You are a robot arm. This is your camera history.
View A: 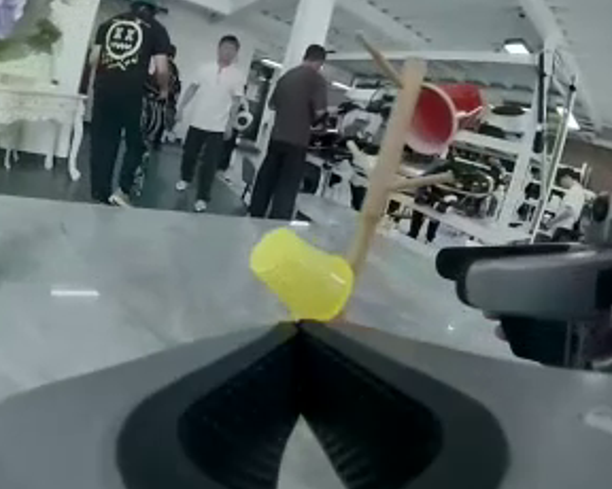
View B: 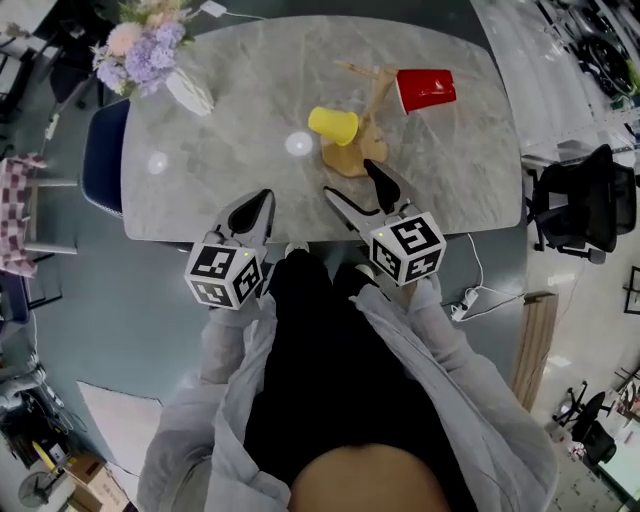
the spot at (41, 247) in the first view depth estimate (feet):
1.3
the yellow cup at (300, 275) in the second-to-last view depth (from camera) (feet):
0.9
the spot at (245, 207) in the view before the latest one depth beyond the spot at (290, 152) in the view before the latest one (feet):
2.9
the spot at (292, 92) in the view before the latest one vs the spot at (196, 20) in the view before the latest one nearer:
spot at (292, 92) in the view before the latest one
